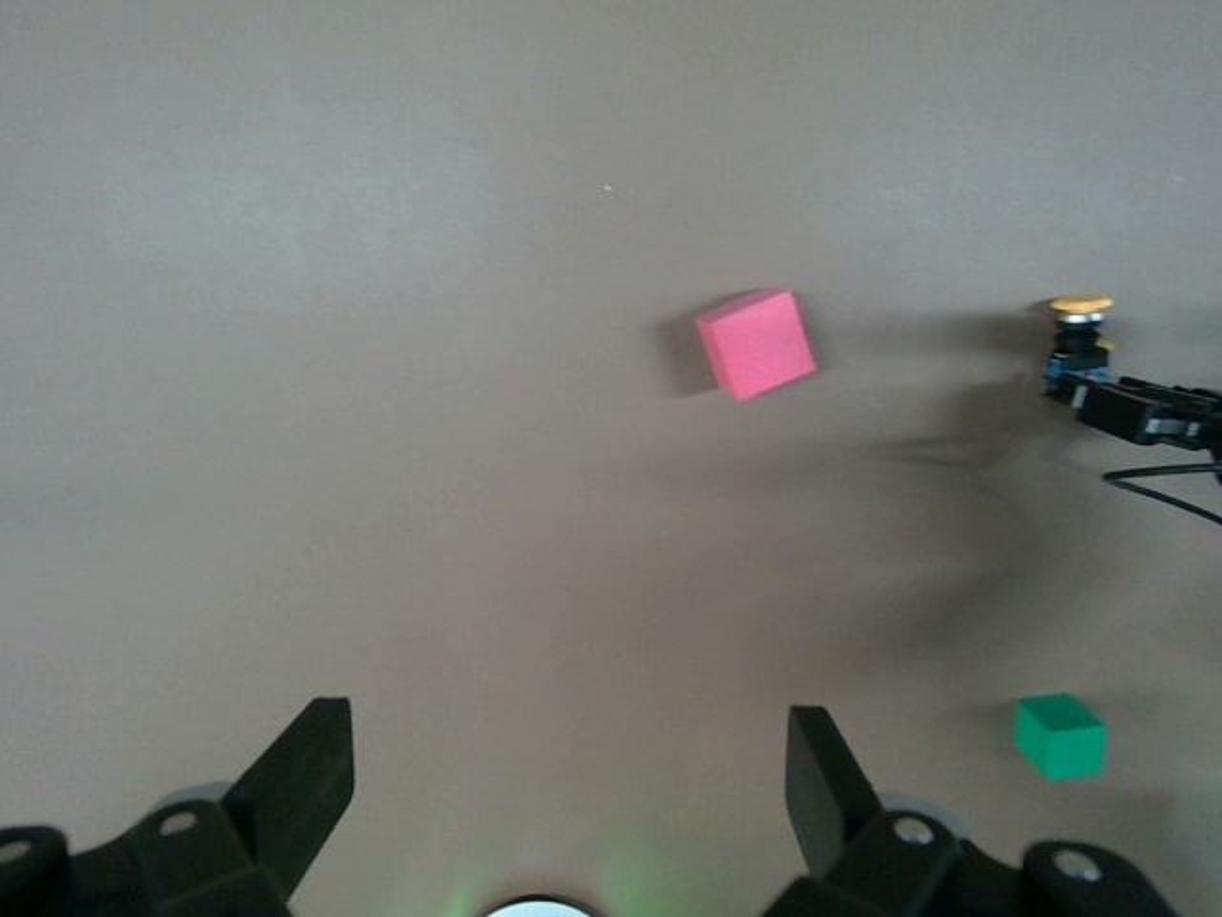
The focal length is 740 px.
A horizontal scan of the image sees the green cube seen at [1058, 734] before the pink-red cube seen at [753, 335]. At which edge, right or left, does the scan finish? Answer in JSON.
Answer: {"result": "left"}
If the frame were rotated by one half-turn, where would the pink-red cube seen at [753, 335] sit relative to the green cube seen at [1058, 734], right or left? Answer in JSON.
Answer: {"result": "right"}
